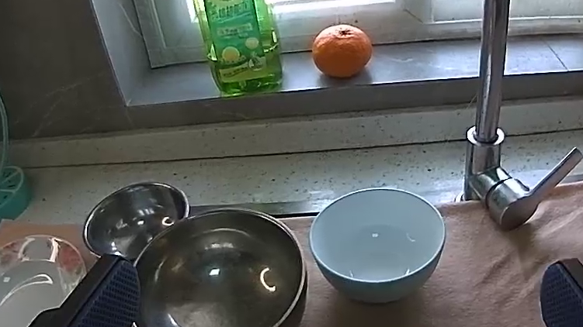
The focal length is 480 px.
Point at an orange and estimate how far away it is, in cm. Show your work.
Position in the image: (341, 49)
Edge pixels: (311, 51), (372, 51)
Apparent span = 372 - 311 = 61 px
Actual span ≈ 7.6 cm
Distance = focal length · actual span / apparent span = 480 · 7.6 / 61 = 59.8 cm
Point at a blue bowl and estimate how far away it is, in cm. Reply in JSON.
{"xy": [376, 241], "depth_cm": 41.0}
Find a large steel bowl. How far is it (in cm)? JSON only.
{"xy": [225, 277], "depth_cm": 38.0}
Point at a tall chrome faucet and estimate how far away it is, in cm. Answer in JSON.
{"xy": [510, 203], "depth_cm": 41.8}
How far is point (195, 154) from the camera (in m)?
0.64
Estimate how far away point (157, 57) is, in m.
0.70
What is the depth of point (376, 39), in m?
0.68
